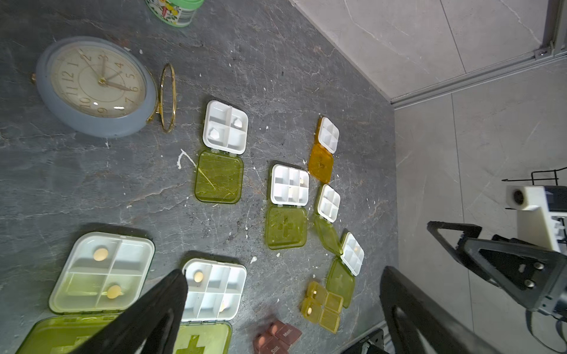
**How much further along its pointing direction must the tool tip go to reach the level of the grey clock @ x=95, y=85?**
approx. 0.133 m

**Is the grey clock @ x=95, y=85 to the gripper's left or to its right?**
left

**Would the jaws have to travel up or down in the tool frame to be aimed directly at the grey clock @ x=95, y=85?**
up

